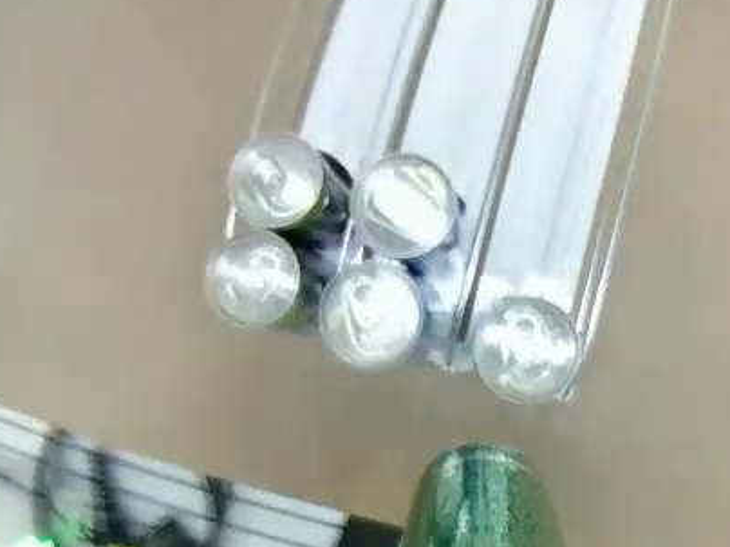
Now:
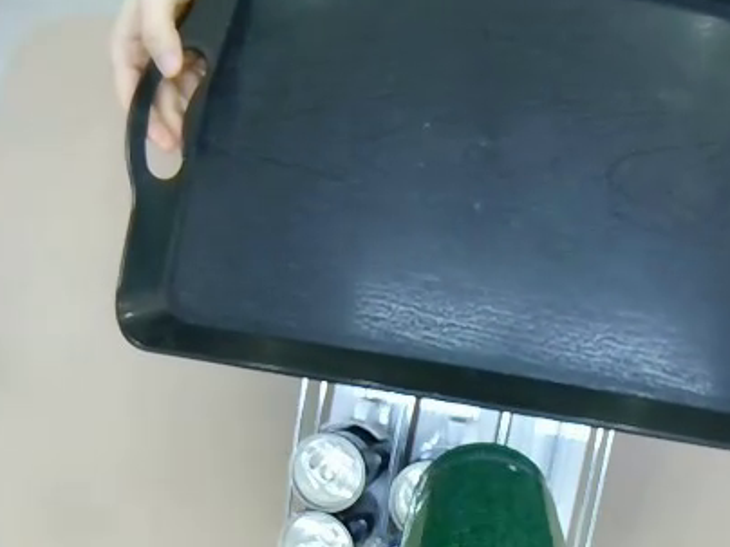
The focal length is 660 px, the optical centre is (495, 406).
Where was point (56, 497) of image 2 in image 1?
out of view
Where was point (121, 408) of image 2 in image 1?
[58, 183]
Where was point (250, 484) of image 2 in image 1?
[191, 258]
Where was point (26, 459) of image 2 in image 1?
out of view
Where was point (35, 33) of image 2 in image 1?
out of view
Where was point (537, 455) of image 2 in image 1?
[535, 221]
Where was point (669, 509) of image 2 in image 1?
[689, 303]
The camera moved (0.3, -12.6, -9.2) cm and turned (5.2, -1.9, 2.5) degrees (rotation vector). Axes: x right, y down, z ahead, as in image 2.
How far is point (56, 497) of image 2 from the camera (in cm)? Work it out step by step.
Match in image 1: out of view, so can't triangulate
Estimated depth ≈ 55.1 cm
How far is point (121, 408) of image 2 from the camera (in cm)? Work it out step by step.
Match in image 1: (58, 183)
Lens distortion: too large to triangulate
Estimated depth ≈ 54.6 cm
